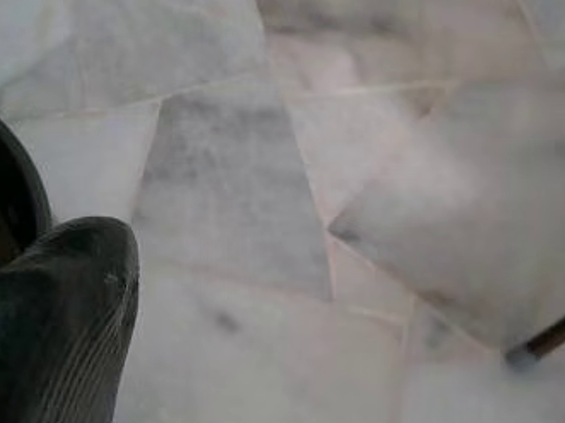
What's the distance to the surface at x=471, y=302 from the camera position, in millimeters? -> 735 millimeters.
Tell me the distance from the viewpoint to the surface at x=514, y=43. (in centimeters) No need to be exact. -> 84 centimeters.
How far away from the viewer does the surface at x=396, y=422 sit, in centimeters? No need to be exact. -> 70 centimeters.
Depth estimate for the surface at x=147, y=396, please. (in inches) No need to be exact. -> 28 inches.
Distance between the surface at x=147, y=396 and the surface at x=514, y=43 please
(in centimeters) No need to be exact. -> 59 centimeters.
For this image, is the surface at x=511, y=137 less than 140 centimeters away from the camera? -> Yes.
